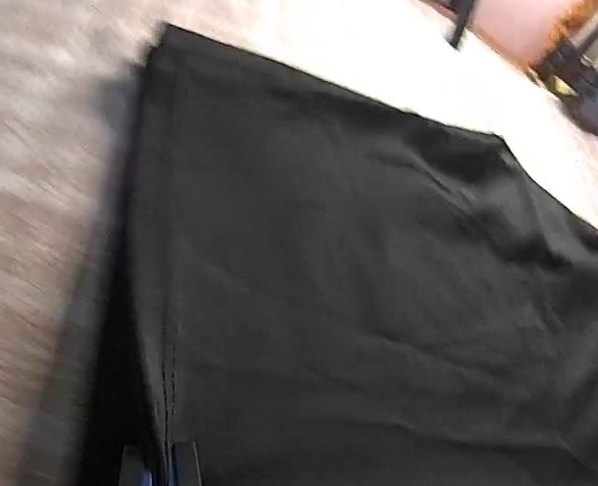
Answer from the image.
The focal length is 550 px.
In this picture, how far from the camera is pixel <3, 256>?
0.150 m.
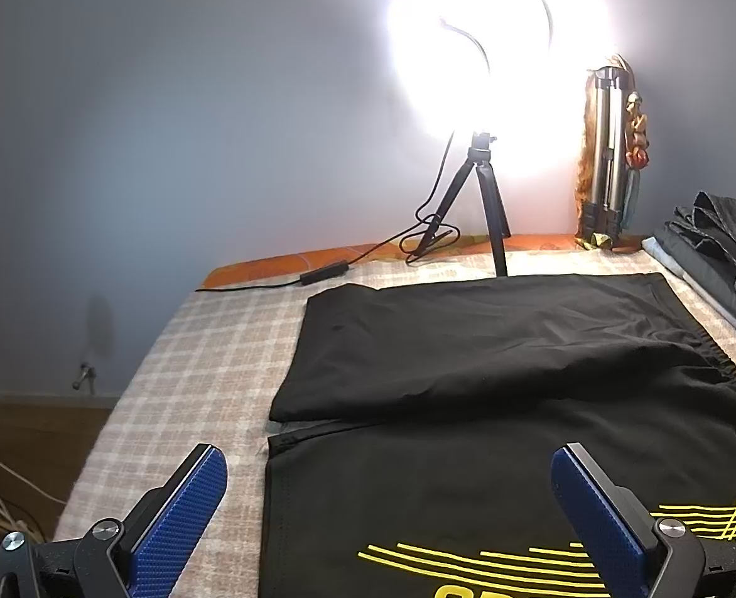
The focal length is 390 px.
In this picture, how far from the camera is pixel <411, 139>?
0.548 m.
